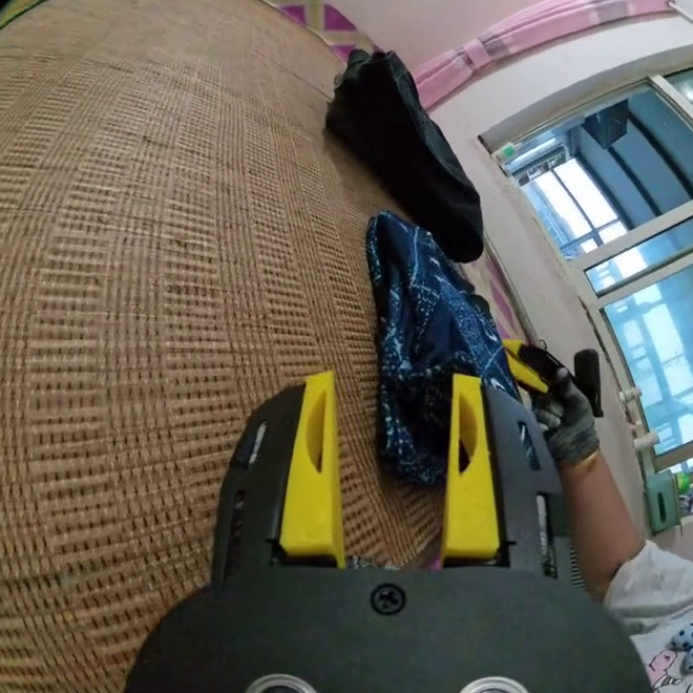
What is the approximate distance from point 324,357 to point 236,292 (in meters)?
0.067

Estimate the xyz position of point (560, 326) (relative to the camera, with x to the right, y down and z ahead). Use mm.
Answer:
(857, -101, 994)

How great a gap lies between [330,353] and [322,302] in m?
0.039

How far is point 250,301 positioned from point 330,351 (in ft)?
0.198

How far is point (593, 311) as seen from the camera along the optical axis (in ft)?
3.266

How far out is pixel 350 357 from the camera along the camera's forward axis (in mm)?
207

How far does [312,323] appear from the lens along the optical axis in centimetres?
19.6

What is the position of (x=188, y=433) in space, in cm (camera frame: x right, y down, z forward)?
(-6.8, 3.5, 11.4)

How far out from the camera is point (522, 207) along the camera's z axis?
3.646ft

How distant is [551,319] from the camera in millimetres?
1017

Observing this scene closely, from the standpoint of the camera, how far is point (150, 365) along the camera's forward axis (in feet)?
0.378

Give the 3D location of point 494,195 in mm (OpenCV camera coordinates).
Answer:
(667, -734, 1192)

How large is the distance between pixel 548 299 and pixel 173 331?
129.4 cm

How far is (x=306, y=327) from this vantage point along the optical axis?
19.1cm

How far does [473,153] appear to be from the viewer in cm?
126.9

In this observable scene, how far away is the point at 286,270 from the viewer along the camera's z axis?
199mm

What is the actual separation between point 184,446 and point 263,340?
0.233 feet
